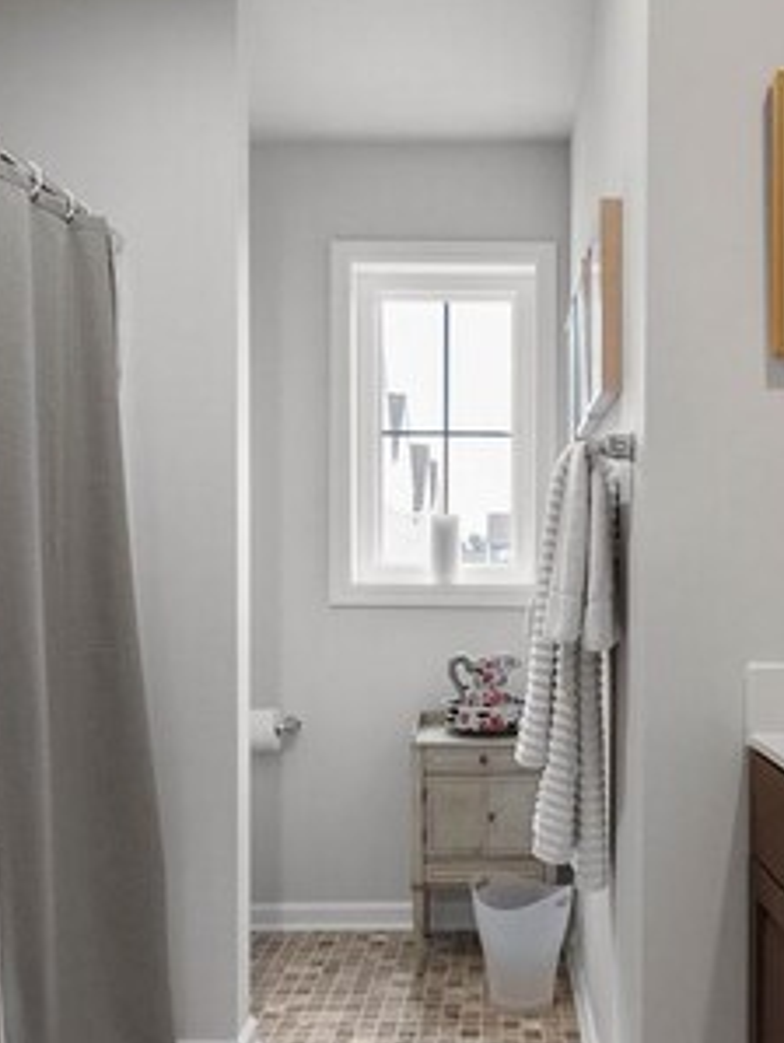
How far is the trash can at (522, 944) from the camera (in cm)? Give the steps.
Edge pixels: (520, 876), (520, 1013)
Physical span ≈ 35.0 cm
Apparent span = 1013 - 876 = 137 px
Focal length ≈ 1060 px
Distance from the camera = focal length × physical span / apparent span = 1060 × 35.0 / 137 = 270.8 cm
